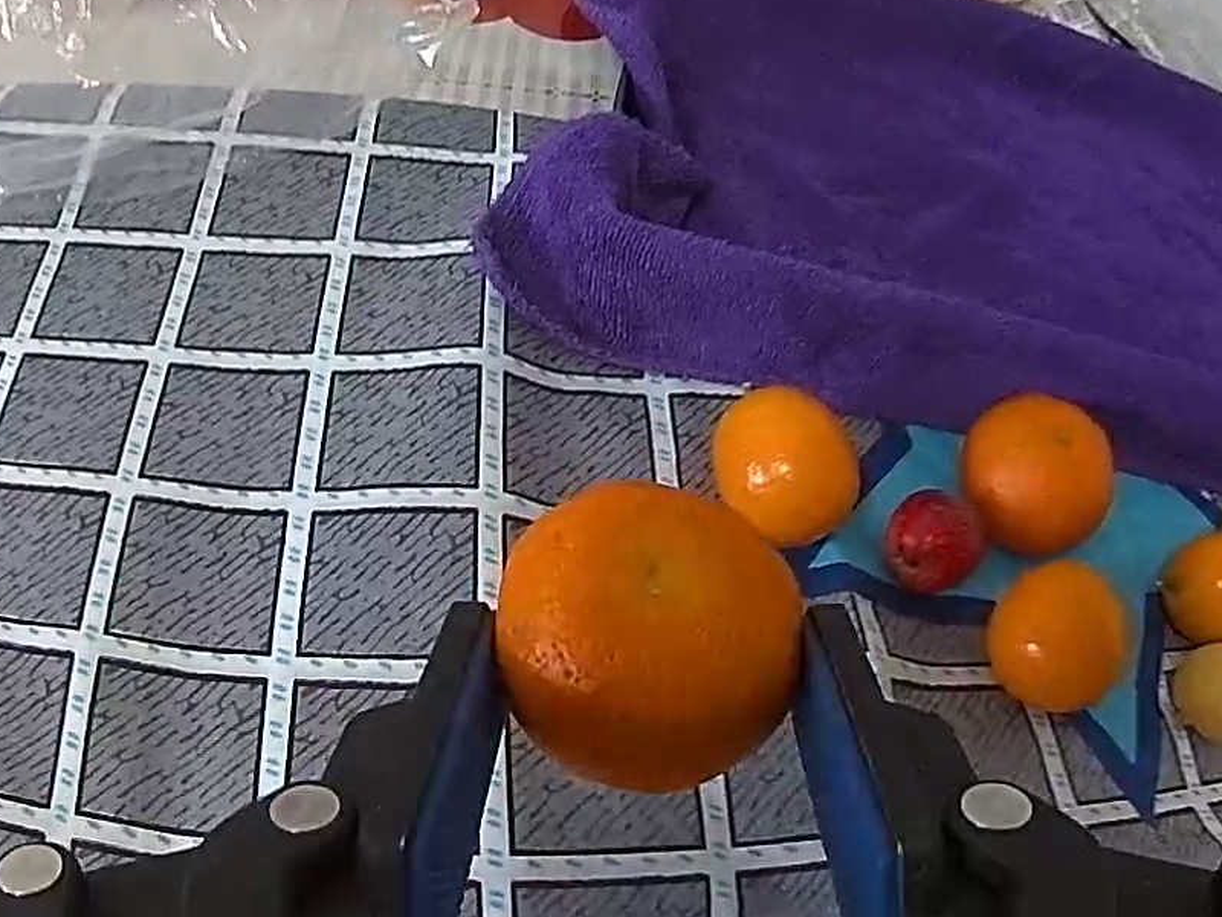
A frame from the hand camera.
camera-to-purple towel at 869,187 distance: 297 mm.
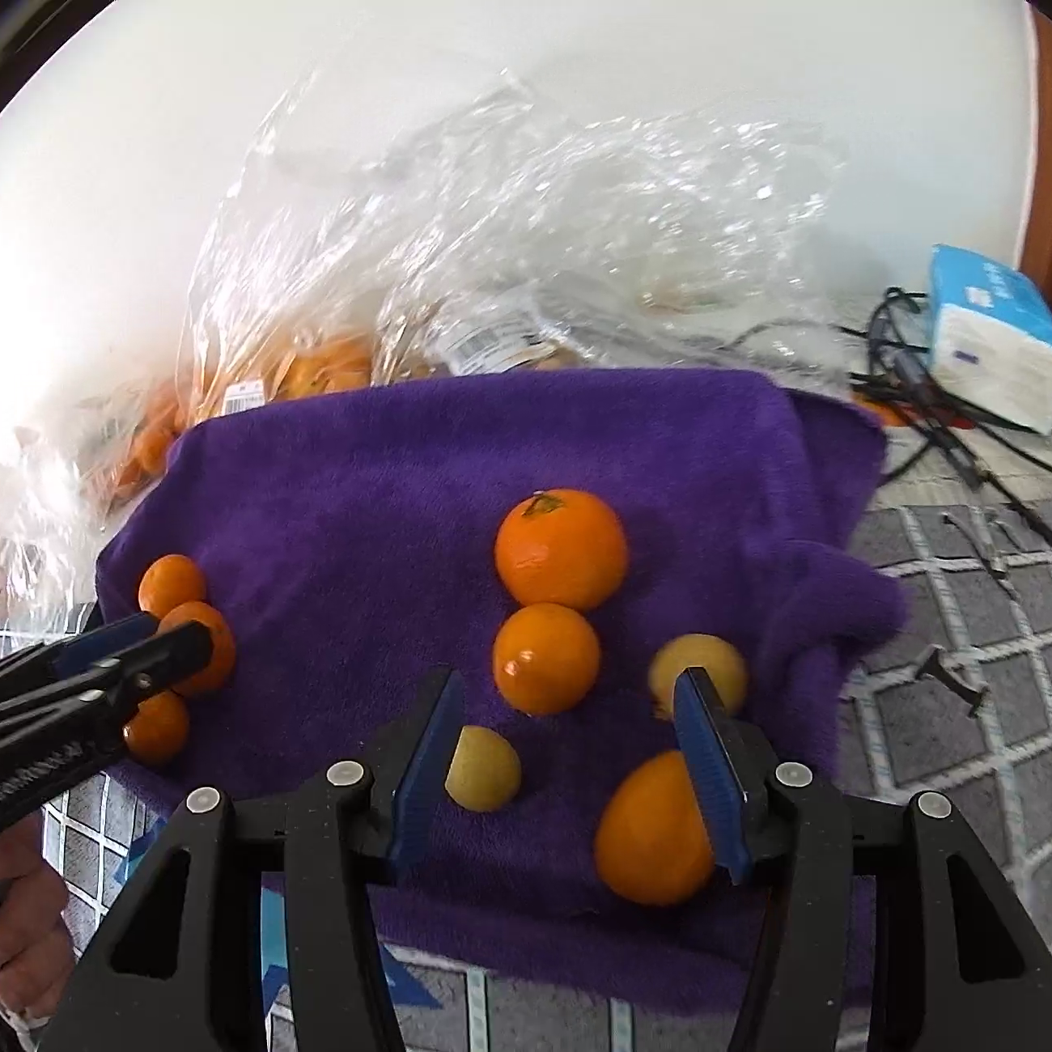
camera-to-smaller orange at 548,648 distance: 135 mm.
